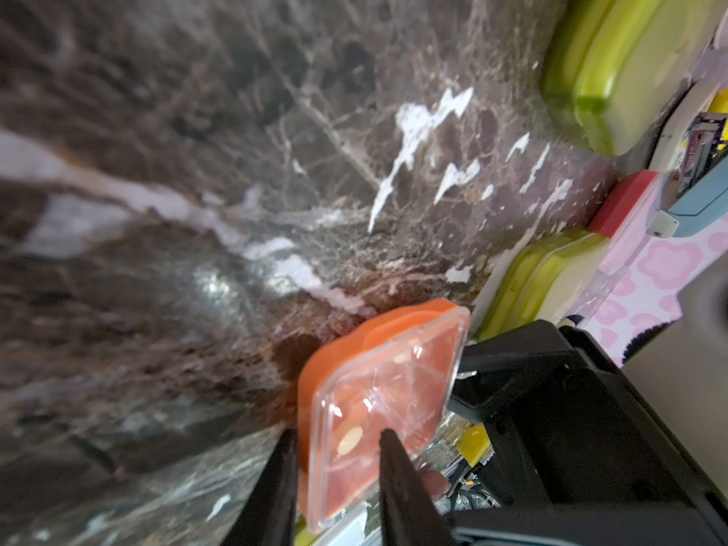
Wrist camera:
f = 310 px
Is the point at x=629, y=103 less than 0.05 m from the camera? No
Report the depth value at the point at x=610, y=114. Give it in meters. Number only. 0.103
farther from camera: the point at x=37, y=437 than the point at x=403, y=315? No
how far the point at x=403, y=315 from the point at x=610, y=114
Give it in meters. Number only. 0.088
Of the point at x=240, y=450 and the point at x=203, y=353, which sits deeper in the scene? point at x=240, y=450
